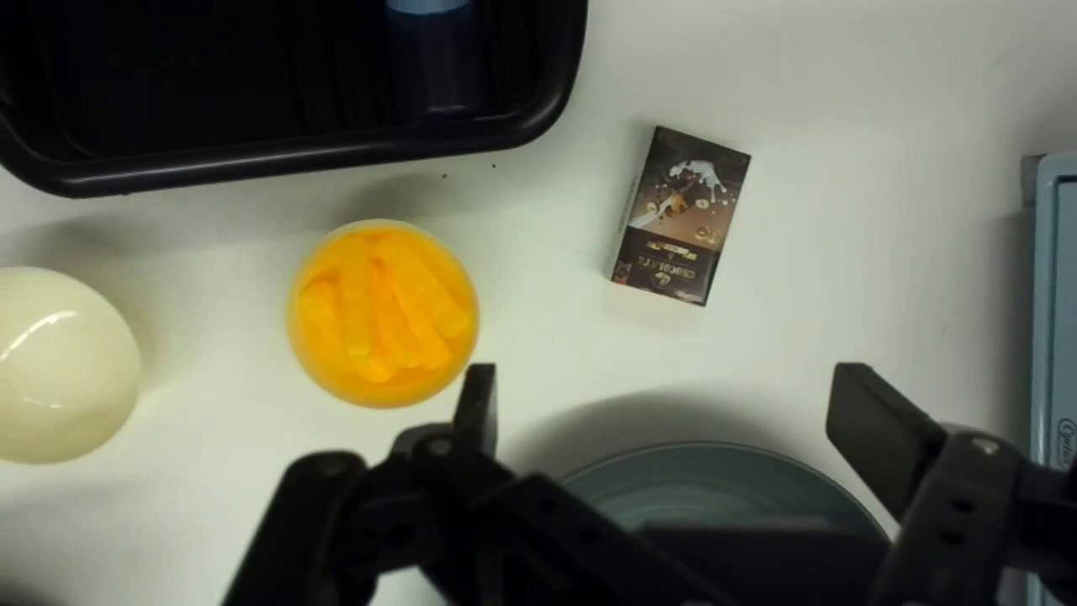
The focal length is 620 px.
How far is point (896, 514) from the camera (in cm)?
13.1
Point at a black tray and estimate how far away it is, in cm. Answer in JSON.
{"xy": [336, 143], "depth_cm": 25.2}
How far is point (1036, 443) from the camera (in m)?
0.330
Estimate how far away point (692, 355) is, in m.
0.328
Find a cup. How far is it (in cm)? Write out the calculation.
Location: (383, 315)
Edge pixels: (321, 387), (443, 245)
Apparent span = √((443 - 321)² + (387 - 245)²) = 187 px
True span ≈ 7.7 cm
Depth = focal length · true span / apparent span = 620 · 7.7 / 187 = 25.5 cm
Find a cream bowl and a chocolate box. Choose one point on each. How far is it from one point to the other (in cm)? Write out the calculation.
Cream bowl: at (59, 371), depth ≈ 27.0 cm
Chocolate box: at (681, 220), depth ≈ 29.4 cm
Offset across the image ≈ 28.6 cm
Depth offset = 29.4 - 27.0 = 2.4 cm
Total distance = √(offset across the image² + depth offset²) = √(28.6² + 2.4²) = 28.7 cm
